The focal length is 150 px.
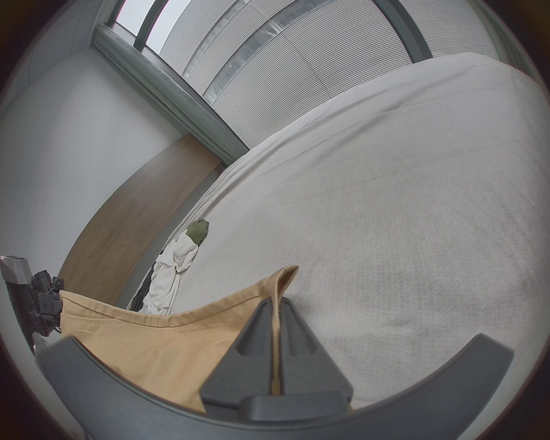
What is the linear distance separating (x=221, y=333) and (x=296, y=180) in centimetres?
20.7

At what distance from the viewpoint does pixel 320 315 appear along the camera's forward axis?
0.261 ft

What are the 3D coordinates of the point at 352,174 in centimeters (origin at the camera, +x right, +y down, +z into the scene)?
(8.1, -4.8, 14.1)

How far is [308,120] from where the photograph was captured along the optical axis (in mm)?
498

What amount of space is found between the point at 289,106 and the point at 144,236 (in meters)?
1.226

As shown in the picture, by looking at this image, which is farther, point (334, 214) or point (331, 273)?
point (334, 214)

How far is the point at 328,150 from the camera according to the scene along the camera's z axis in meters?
0.209

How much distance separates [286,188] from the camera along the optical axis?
0.720 ft

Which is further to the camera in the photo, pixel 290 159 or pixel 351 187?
pixel 290 159

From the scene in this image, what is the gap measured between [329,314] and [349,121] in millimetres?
316

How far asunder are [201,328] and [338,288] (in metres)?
0.140

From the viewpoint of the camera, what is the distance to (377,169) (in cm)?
12.1

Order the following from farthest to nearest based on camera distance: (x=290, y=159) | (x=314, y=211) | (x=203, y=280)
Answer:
1. (x=290, y=159)
2. (x=203, y=280)
3. (x=314, y=211)

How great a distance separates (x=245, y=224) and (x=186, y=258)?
191 mm

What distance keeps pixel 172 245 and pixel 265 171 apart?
12.48 inches

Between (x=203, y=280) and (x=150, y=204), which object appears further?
(x=150, y=204)

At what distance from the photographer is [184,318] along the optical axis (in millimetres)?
134

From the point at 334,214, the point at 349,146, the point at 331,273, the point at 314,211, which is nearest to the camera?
the point at 331,273

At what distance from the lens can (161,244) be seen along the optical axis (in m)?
0.795

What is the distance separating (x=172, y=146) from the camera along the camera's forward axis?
0.937 metres

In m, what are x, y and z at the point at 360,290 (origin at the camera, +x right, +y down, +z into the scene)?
(0.050, 0.040, 0.074)

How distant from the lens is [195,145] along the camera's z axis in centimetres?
108.2

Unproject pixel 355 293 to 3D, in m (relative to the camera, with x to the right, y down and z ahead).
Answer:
(0.047, 0.042, 0.075)
